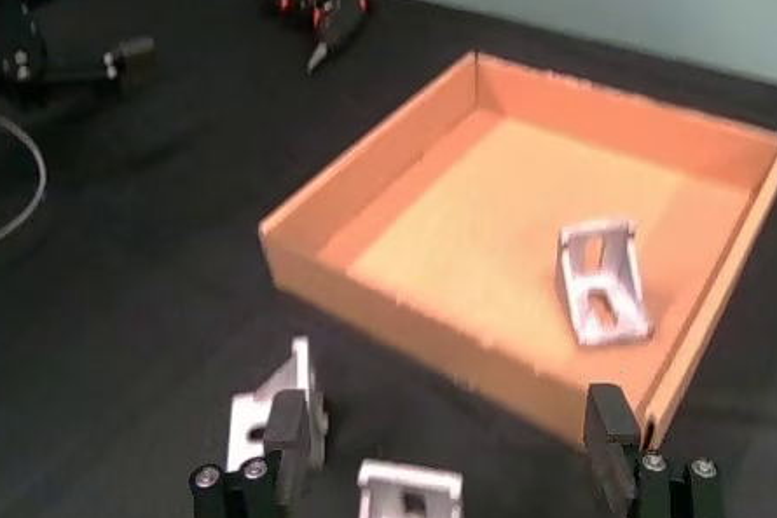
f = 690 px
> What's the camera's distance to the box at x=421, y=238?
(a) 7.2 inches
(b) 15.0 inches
b
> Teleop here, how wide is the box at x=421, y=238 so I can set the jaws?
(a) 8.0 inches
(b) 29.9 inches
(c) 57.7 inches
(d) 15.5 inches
a
